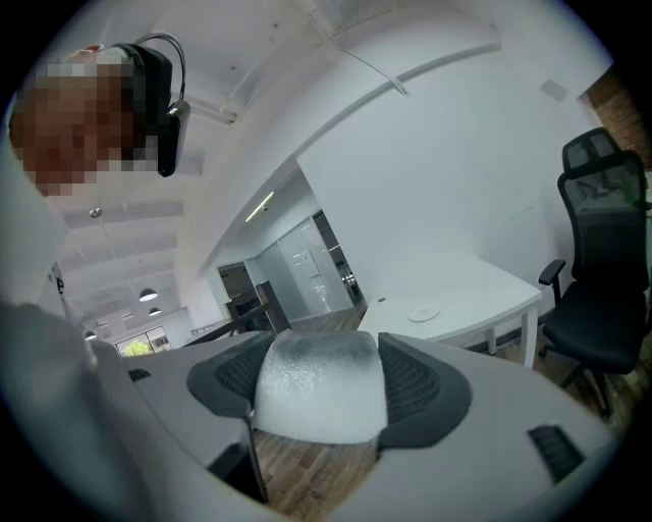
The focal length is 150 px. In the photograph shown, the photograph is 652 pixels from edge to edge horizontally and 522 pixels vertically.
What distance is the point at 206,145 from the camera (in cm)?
176.4

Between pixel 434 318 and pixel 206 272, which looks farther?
pixel 206 272

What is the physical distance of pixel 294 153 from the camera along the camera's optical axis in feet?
4.011

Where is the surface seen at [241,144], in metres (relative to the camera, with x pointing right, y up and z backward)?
(-1.031, 1.428, -1.513)

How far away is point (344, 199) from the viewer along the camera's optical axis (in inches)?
45.57

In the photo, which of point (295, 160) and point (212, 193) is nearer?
point (295, 160)

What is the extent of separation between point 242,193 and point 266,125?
80.9 centimetres

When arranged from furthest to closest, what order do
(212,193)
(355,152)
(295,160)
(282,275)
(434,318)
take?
1. (282,275)
2. (212,193)
3. (295,160)
4. (355,152)
5. (434,318)

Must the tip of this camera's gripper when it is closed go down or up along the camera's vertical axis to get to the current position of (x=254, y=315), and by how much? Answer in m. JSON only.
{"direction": "down", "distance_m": 0.592}

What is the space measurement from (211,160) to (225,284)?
11.041ft

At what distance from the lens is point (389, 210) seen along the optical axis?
1019mm

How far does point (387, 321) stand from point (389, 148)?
114.0 cm

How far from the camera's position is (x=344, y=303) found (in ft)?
12.315

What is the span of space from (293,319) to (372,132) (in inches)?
191.83

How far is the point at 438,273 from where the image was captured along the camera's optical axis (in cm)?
93.3

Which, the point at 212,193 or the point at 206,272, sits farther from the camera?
the point at 206,272

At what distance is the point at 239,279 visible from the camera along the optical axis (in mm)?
4429

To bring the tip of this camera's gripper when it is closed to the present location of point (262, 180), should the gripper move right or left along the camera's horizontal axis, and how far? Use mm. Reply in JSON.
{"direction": "left", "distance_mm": 646}

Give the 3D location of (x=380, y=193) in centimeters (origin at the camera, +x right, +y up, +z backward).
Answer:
(39.9, 47.4, -102.1)

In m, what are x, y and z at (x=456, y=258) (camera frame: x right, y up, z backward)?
(0.893, 0.005, -0.855)

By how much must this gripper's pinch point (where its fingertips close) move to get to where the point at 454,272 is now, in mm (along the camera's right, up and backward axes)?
(841, -34, -708)

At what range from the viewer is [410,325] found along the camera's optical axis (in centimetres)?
61.0

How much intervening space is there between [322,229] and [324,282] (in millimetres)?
1327

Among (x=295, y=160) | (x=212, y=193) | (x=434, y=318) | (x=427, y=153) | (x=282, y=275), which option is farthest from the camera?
(x=282, y=275)

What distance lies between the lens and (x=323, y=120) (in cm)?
101.7

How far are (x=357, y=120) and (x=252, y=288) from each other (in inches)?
189.82

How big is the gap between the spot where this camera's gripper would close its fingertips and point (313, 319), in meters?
4.313
